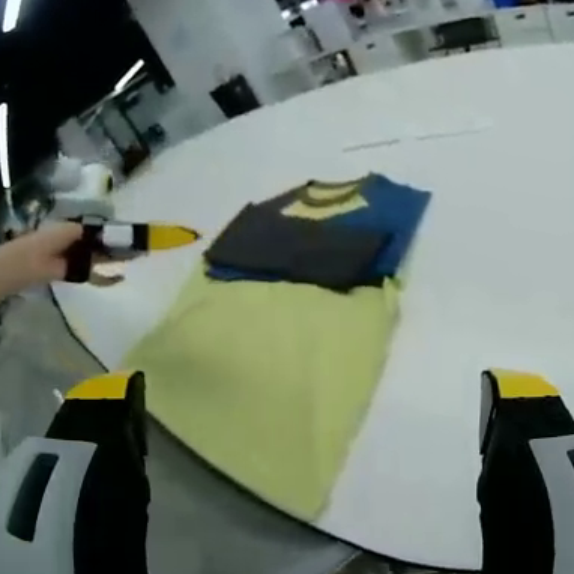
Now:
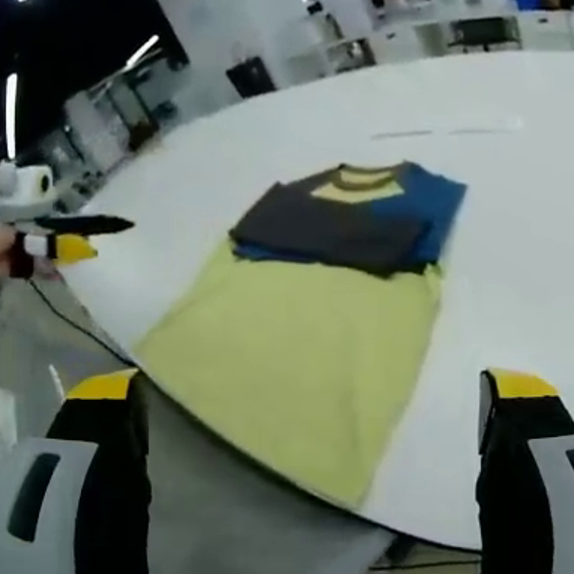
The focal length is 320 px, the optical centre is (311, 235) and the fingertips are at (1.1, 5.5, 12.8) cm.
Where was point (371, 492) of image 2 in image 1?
[329, 505]
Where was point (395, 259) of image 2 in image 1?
[355, 273]
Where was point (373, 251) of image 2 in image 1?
[335, 267]
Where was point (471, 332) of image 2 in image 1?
[430, 343]
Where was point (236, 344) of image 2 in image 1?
[208, 363]
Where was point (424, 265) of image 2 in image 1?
[382, 278]
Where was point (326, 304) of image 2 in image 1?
[289, 321]
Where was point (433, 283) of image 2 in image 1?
[390, 296]
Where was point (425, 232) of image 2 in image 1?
[386, 244]
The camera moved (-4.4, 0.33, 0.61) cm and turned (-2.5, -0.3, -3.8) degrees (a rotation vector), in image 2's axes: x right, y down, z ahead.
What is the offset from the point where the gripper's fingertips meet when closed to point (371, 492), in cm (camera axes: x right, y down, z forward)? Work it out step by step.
Match in image 1: (329, 505)
Lens distortion: too large to triangulate
Depth by eye ~ 17.8 cm
Right of the camera ~ 4.5 cm
Down from the camera ~ 19.3 cm
Offset = (right, down, depth) - fingertips = (4.5, 19.3, 17.8) - (1.1, 5.5, 12.8) = (3.4, 13.8, 5.0) cm
If I closed now, would that point be between the fingertips? no
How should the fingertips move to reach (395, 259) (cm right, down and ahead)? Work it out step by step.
Match in image 1: (355, 273)
Lens distortion: small
Corrected for the turn = (355, 273) rotated by (2.5, 0.3, 3.8) degrees = (354, 262)
Shift in x = 354 - 395 = -41 px
Pixels from centre = 354 - 311 = 43 px
Depth = (focal length * move right - pixels from centre * move ahead) / shift = (320 * (-4.4) - 43 * 0.61) / (-41) = (-1408 - 26.23) / (-41) = -1434.23 / (-41) = 35.0 cm
Right of the camera ~ 9.5 cm
Down from the camera ~ 2.7 cm
Offset = (right, down, depth) - fingertips = (9.5, 2.7, 35.0) - (1.1, 5.5, 12.8) = (8.4, -2.8, 22.2) cm
If I closed now, would that point be between the fingertips? no
